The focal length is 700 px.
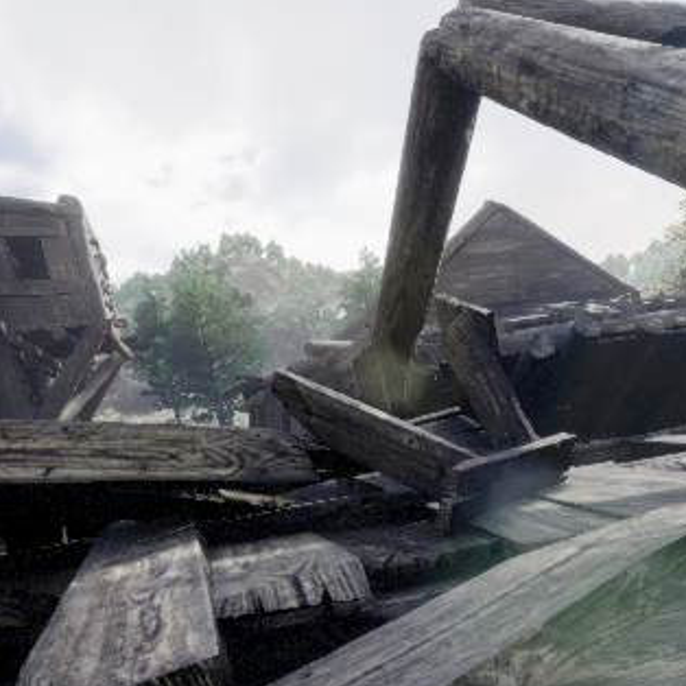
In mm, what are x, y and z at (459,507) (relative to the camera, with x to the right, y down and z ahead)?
(374, 526, 2141)

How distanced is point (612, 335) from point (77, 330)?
13.9 meters

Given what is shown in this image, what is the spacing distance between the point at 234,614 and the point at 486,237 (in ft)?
62.4

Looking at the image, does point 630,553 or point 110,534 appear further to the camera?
point 110,534

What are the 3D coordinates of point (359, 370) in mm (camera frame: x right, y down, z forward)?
(150, 226, 5341)

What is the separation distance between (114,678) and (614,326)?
22.3 ft

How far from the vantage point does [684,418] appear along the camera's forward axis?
29.3 ft

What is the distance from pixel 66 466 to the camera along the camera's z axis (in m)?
2.38

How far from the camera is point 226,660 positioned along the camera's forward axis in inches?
52.6

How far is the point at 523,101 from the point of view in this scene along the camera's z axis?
3448 millimetres

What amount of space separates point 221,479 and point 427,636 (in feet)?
4.54

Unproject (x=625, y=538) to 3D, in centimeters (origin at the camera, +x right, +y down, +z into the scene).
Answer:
(62, 43, 143)

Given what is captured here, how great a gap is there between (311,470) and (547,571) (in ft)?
4.71

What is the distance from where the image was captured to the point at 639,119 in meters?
2.46

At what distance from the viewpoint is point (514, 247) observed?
19.9 m

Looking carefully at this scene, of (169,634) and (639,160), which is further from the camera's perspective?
(639,160)

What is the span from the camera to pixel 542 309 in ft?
59.1

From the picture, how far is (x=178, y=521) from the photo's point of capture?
9.45 ft

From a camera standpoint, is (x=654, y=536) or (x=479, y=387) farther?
(x=479, y=387)

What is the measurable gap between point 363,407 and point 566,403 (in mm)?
5889

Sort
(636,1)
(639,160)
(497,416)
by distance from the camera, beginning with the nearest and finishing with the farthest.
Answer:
1. (639,160)
2. (497,416)
3. (636,1)

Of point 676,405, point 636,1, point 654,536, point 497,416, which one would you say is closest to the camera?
point 654,536

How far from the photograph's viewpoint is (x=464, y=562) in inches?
78.0
